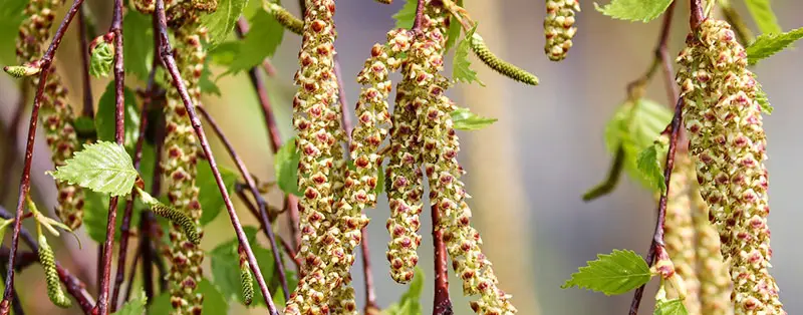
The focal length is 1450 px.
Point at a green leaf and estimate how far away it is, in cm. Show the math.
Location: (611, 273)
Edges: (560, 286), (648, 267)
Apparent span = √((648 - 560)² + (286 - 267)²) = 90 px
Actual span ≈ 1.7 cm
Depth = focal length · actual span / apparent span = 1450 · 1.7 / 90 = 27.4 cm
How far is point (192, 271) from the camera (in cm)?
28.8
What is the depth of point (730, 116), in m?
0.25
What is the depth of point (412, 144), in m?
0.26
